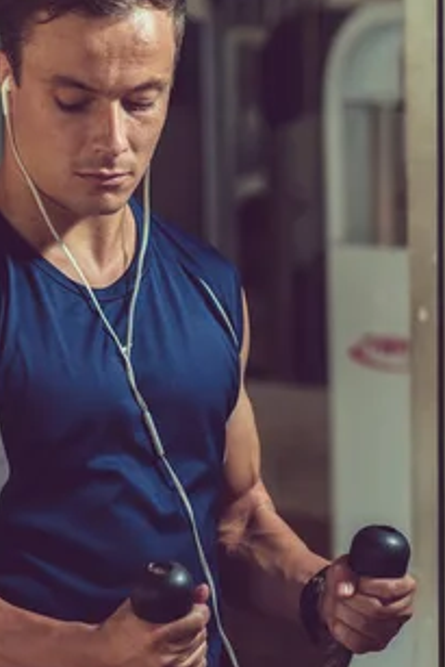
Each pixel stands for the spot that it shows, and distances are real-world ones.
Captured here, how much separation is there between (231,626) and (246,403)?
378 cm

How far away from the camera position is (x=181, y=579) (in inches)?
56.6

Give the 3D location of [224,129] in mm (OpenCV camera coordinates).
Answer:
(7, -657, 6906)

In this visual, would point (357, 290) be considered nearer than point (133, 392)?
No

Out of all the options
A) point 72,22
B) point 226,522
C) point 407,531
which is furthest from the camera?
point 407,531

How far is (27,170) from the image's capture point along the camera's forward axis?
5.23 ft

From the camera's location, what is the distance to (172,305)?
167 centimetres

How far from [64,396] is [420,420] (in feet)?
2.80

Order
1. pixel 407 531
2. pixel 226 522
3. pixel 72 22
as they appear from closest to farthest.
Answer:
pixel 72 22, pixel 226 522, pixel 407 531

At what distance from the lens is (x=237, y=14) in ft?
36.7

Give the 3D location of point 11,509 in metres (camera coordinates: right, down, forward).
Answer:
(-0.16, 0.13, 1.60)

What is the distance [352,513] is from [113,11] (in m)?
3.32

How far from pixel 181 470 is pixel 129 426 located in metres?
0.07

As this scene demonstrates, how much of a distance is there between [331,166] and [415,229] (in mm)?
2390

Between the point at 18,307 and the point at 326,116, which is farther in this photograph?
the point at 326,116

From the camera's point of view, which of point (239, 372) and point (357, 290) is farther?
point (357, 290)

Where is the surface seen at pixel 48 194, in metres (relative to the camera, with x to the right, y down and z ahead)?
(-0.13, -0.10, 1.60)

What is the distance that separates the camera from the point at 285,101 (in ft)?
27.8

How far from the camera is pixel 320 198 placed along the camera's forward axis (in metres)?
8.22

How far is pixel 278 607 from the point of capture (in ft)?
5.78

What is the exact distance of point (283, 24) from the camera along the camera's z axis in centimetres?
883

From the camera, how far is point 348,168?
188 inches

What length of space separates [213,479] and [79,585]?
154 millimetres
